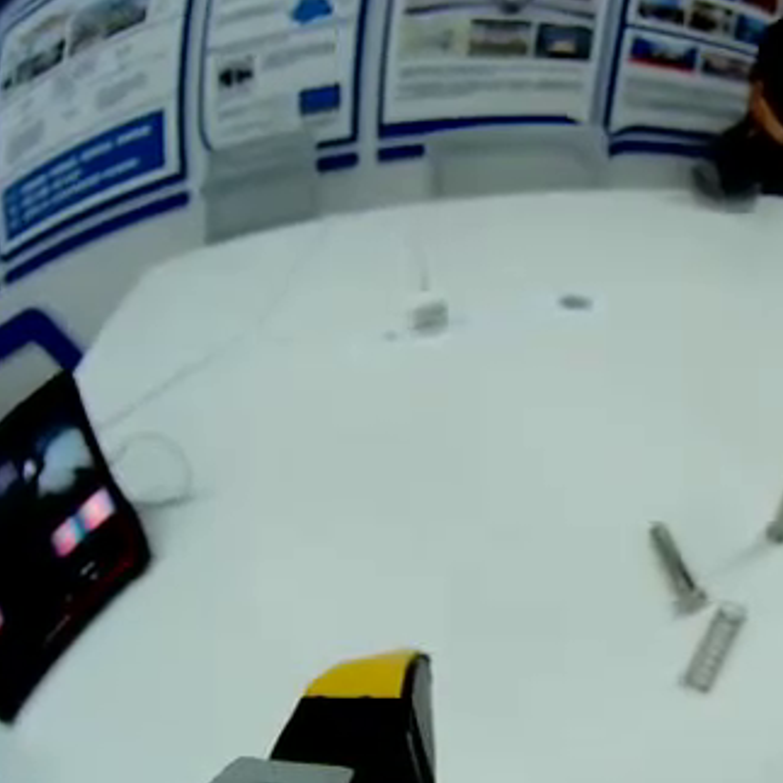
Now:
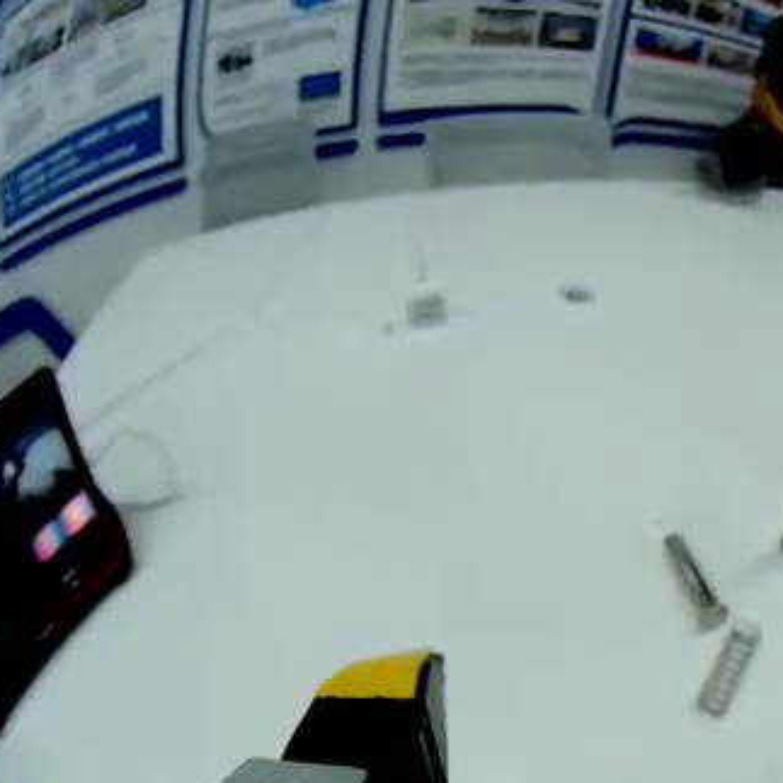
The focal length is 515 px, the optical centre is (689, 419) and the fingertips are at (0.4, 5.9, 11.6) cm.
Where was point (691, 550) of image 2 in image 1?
[675, 540]
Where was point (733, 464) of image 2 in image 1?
[720, 459]
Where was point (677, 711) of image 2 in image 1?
[663, 689]
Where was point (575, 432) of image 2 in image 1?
[571, 432]
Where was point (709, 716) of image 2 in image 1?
[695, 691]
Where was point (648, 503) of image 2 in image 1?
[637, 497]
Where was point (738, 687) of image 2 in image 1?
[723, 663]
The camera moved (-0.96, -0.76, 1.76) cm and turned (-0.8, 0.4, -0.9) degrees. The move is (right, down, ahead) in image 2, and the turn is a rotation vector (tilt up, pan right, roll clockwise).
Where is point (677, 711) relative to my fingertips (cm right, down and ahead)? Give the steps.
In image 1: (663, 689)
Lens distortion: too large to triangulate
Depth ≈ 21.3 cm
Right of the camera ≈ -0.5 cm
Down from the camera ≈ 13.6 cm
Offset = (right, down, depth) − fingertips = (-0.5, 13.6, 21.3) − (0.4, 5.9, 11.6) = (-0.9, 7.7, 9.7) cm
Would closing now pinch that exact spot? no
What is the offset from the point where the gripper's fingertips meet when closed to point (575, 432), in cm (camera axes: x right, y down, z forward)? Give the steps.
In image 1: (571, 432)
Lens distortion: too large to triangulate
Depth ≈ 36.0 cm
Right of the camera = (x − centre x) × depth ÷ focal length = (575 − 689) × 36.0 ÷ 515 = -8.0 cm
Down from the camera = (y − centre y) × depth ÷ focal length = (432 − 419) × 36.0 ÷ 515 = 0.9 cm
Offset = (right, down, depth) − fingertips = (-8.0, 0.9, 36.0) − (0.4, 5.9, 11.6) = (-8.4, -5.0, 24.4) cm
Would closing now pinch that exact spot? no
